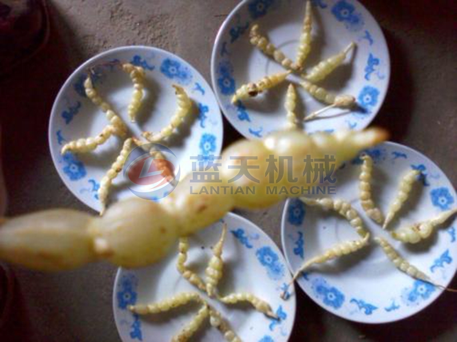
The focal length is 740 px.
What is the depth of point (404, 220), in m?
0.759
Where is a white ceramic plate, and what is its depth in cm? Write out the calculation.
Location: (148, 116)
Edges: (51, 149), (207, 84)
Span in the image = √((207 - 51)² + (149 - 84)²) = 169 px
Physical span ≈ 17.4 cm
Depth = focal length × physical span / span in the image = 740 × 17.4 / 169 = 76.2 cm
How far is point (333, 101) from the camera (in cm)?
75.4
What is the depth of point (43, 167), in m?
0.792
